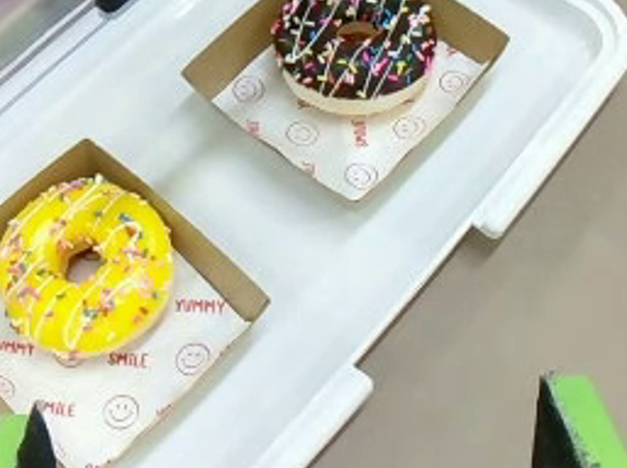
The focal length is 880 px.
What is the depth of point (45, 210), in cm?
44.8
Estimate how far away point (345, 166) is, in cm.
48.1
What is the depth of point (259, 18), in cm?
51.7
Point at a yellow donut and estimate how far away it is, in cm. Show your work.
Position in the image: (93, 315)
Endpoints: (1, 295), (170, 239)
Apparent span = sqrt((170 - 1)^2 + (295 - 239)^2) = 178 px
True span: about 9.2 cm
Distance = focal length * true span / apparent span = 880 * 9.2 / 178 = 45.5 cm
